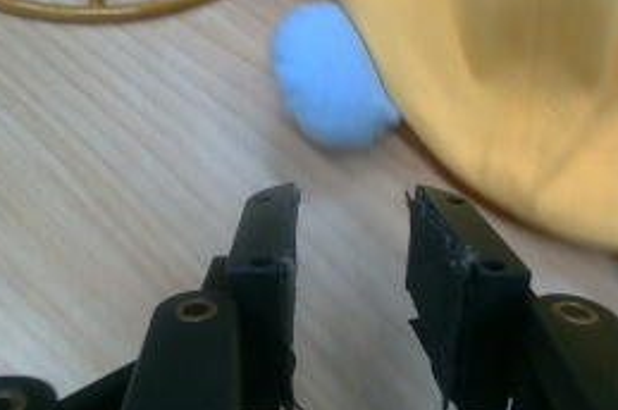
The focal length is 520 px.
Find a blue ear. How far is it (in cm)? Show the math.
Pixel: (335, 98)
Edges: (292, 13), (361, 146)
Span in pixels = √((361 − 292)² + (146 − 13)²) = 150 px
Physical span ≈ 4.2 cm
Distance = focal length × physical span ÷ span in pixels = 520 × 4.2 ÷ 150 = 14.6 cm
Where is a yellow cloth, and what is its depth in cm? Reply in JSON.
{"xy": [588, 46], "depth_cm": 13.2}
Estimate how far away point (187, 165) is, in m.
0.157
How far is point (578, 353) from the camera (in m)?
0.062
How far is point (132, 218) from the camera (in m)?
0.148
